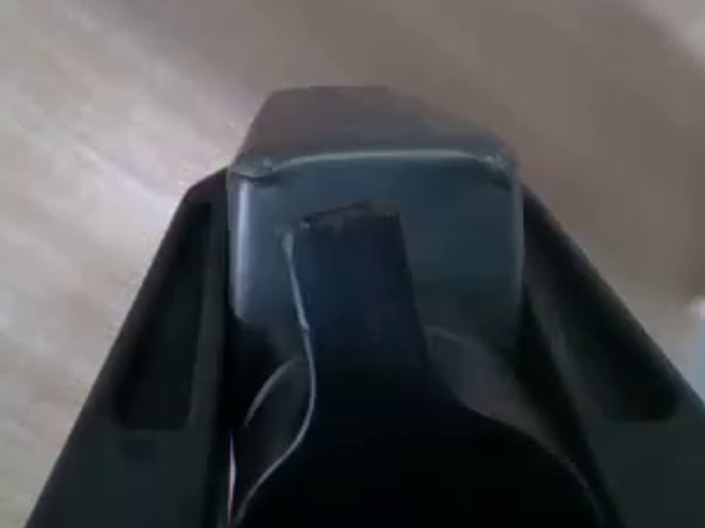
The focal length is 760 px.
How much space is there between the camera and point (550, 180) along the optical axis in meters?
0.431

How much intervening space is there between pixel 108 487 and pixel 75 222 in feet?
0.890

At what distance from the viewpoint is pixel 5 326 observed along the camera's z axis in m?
0.310

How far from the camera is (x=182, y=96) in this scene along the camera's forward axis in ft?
1.136

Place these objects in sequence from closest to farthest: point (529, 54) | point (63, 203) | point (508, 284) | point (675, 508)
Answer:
point (675, 508), point (508, 284), point (63, 203), point (529, 54)

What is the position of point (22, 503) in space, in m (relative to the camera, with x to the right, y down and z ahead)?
(-0.138, 0.100, 0.311)

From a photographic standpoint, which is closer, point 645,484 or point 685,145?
point 645,484

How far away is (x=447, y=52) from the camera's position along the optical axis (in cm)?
40.9

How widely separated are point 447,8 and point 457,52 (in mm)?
24

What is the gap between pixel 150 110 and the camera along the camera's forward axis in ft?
1.112

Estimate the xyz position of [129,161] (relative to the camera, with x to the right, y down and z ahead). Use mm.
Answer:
(-100, -46, 334)

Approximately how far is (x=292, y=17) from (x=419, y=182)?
30.0 centimetres

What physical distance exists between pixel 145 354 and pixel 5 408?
0.254 m

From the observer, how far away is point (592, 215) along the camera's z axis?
44.2 cm

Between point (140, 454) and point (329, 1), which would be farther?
point (329, 1)

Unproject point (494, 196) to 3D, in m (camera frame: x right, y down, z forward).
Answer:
(0.018, -0.009, 0.099)

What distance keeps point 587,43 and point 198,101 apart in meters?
0.232

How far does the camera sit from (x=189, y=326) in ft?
0.315

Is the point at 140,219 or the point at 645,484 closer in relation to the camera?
the point at 645,484

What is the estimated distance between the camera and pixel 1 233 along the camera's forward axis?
0.310 metres

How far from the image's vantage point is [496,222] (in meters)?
0.099

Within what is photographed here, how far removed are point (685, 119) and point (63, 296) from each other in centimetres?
37.0

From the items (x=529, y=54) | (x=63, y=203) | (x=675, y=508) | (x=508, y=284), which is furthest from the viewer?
(x=529, y=54)
